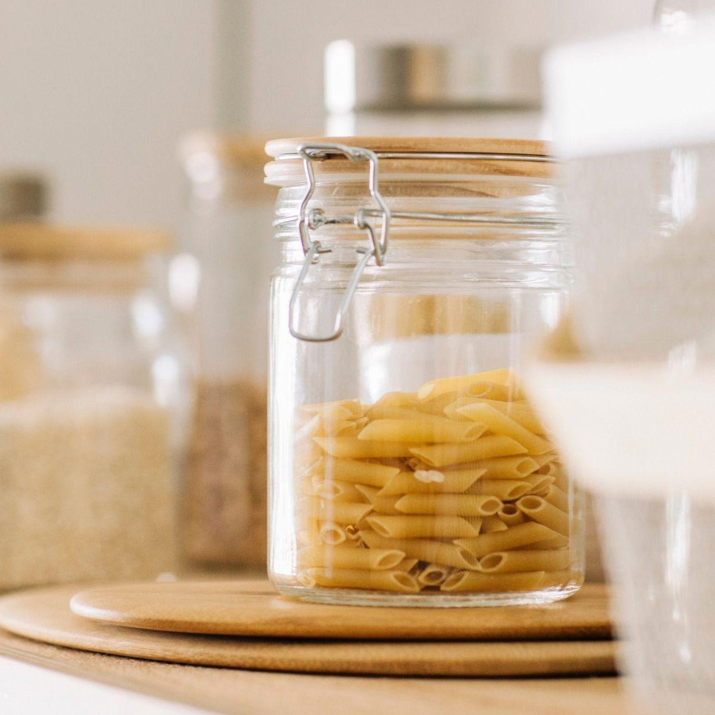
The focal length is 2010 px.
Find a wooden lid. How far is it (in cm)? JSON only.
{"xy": [415, 156], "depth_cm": 63.7}
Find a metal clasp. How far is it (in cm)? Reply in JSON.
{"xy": [322, 219], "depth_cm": 65.4}
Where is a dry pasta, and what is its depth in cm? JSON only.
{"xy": [430, 491], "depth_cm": 62.4}
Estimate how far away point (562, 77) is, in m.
0.523
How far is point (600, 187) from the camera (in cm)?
52.4
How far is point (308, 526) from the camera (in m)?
0.647
